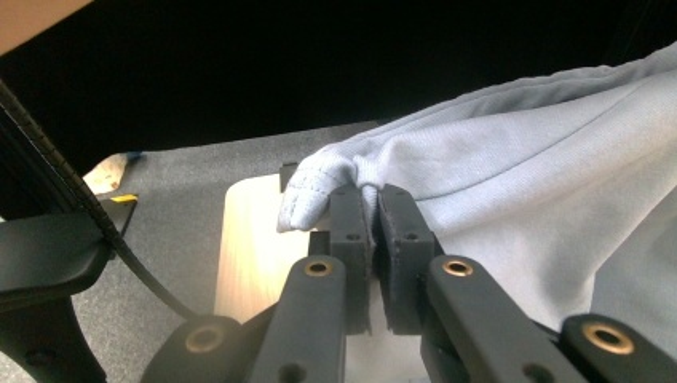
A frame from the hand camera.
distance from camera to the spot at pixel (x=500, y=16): 4 feet
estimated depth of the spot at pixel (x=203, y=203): 5 feet
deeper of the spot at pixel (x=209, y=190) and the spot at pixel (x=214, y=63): The spot at pixel (x=209, y=190)
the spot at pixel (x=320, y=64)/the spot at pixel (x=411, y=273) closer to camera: The spot at pixel (x=411, y=273)
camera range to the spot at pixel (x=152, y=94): 4 feet
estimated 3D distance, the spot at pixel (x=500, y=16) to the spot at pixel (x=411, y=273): 5 feet
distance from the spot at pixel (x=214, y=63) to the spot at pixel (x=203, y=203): 2 feet
